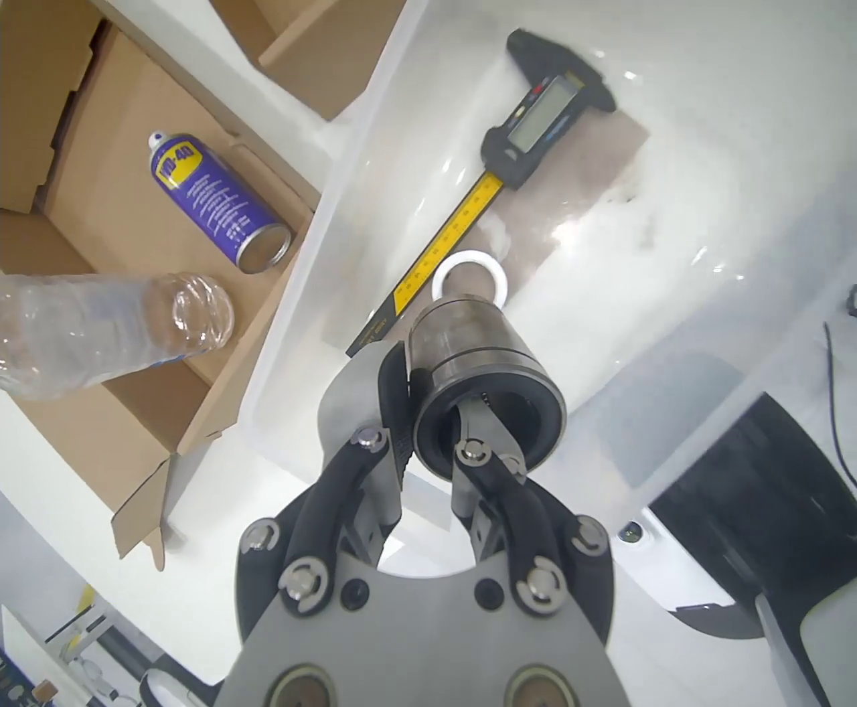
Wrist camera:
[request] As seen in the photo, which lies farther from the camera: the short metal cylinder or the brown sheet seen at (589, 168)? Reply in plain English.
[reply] Measured from the camera, the farther of the short metal cylinder and the brown sheet is the brown sheet.
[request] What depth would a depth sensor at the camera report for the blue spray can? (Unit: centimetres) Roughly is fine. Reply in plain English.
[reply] The distance between the lens and the blue spray can is 20 centimetres.
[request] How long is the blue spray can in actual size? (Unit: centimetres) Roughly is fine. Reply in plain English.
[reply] The longest visible dimension of the blue spray can is 12 centimetres.
